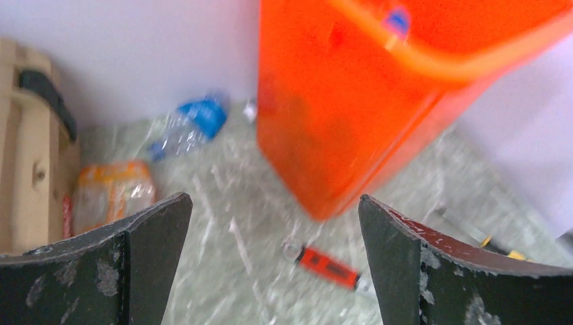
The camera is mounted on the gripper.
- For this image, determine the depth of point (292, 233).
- About 0.520 m.
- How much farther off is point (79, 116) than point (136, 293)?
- It's 0.449 m deeper.
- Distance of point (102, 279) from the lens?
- I'd estimate 0.078 m.
